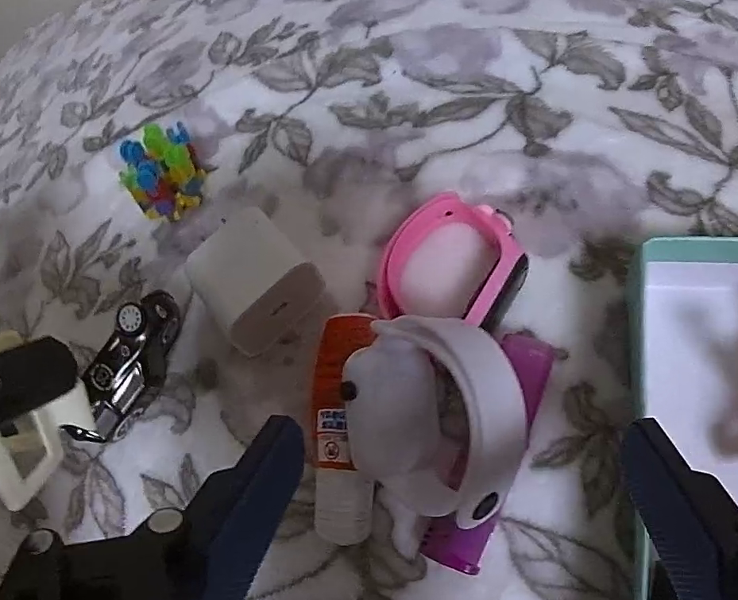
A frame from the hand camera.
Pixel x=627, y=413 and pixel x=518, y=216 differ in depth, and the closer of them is pixel x=627, y=413.
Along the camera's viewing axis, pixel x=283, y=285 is 17.6 cm out.
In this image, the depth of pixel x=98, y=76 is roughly 35.2 cm.
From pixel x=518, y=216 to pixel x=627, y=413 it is 8.9 cm.
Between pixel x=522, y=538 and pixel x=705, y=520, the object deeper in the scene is pixel x=522, y=538.
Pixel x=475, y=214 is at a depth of 18.1 cm.
